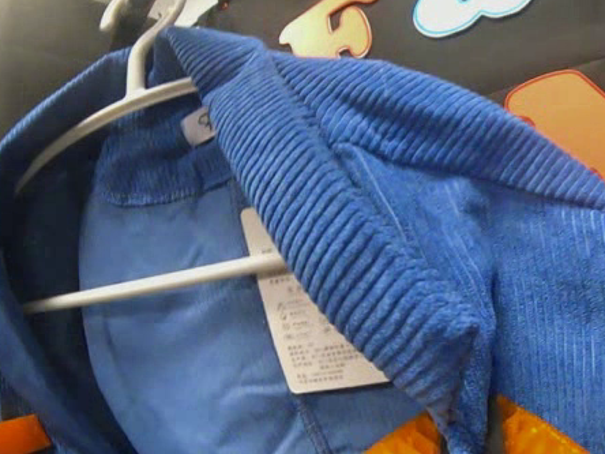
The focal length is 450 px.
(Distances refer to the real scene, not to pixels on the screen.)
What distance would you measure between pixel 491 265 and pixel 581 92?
0.529 meters

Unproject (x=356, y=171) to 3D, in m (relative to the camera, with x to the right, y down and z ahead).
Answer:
(0.015, -0.018, 0.125)

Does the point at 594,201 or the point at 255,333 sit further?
the point at 255,333

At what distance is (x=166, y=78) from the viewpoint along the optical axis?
0.192 metres

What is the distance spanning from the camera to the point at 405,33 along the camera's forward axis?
0.690 meters

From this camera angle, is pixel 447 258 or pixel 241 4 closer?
pixel 447 258

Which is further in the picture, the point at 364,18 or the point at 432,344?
the point at 364,18

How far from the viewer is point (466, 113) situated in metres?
0.129

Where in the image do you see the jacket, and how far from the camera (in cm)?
(459,258), 12.3 cm

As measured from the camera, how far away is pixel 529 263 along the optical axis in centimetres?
12.4

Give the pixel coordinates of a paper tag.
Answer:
(316, 326)

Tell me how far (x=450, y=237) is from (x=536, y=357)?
5.3 cm

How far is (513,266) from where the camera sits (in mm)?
127

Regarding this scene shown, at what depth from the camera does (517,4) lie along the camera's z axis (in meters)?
0.539

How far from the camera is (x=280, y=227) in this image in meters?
0.122

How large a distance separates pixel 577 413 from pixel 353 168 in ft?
0.372

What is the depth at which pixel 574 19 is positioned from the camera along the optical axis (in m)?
0.476

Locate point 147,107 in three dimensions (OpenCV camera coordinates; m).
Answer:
(-0.081, -0.063, 0.199)
